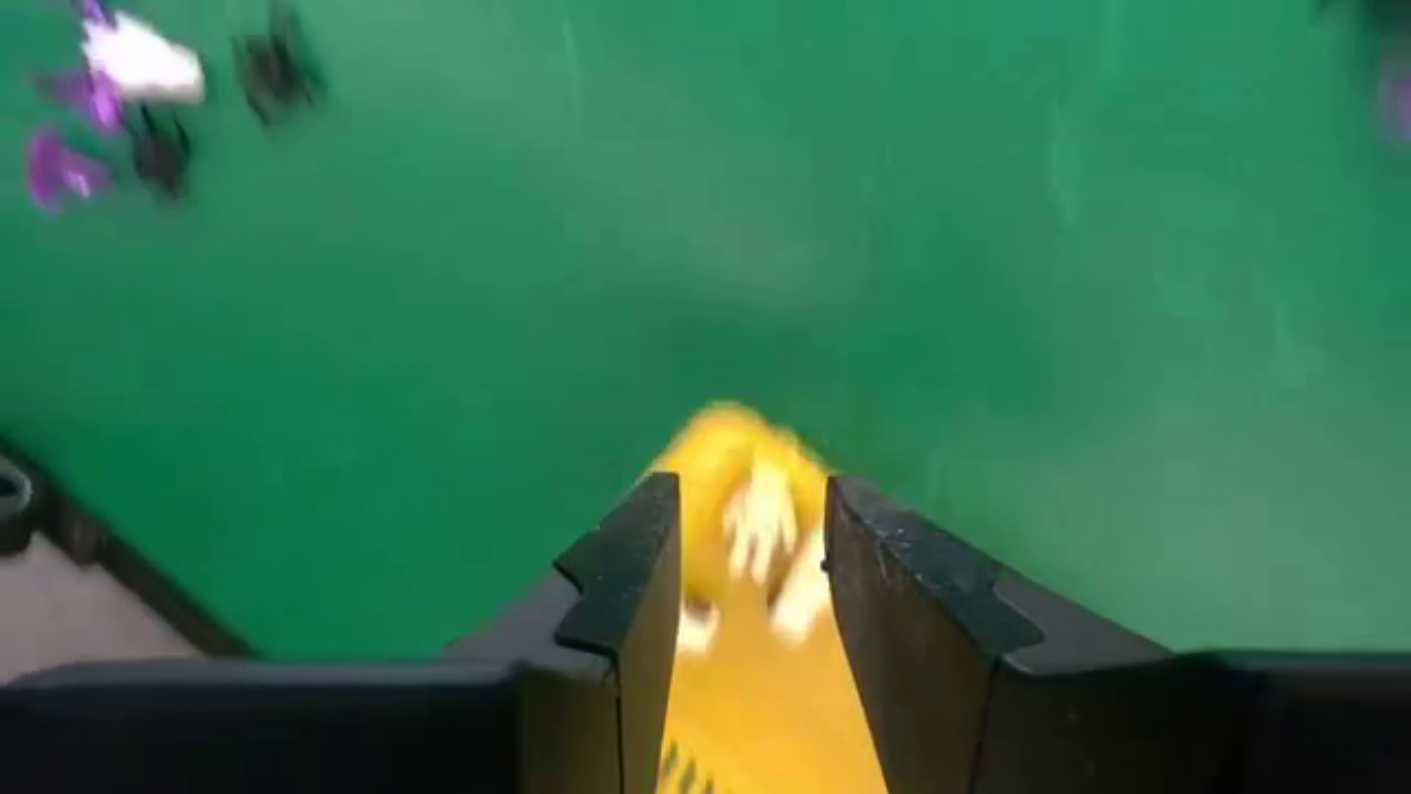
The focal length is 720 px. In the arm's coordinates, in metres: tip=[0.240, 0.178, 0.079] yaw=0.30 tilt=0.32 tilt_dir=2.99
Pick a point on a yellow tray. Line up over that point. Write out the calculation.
Yellow tray: pixel (739, 473)
Going straight down, the gripper lands at: (831, 397)
Error right in the picture ≈ -0.021 m
Error up in the picture ≈ -0.018 m
Picture right, in the arm's axes = (cos(yaw), sin(yaw)) = (cos(0.30), sin(0.30)) = (0.955, 0.296)
Picture up, in the arm's axes = (-sin(yaw), cos(yaw)) = (-0.296, 0.955)
Move = error right × picture right + error up × picture up = -0.021 × (0.955, 0.296) + (-0.018) × (-0.296, 0.955) = (-0.015, -0.023) m
Goal = tip + move = (0.240, 0.178) + (-0.015, -0.023) = (0.225, 0.155) m
Length of the move = √((-0.015)² + (-0.023)²) = 0.027 m
Lined up before the move (within 0.02 m)? 0.027 ≥ 0.02, so no
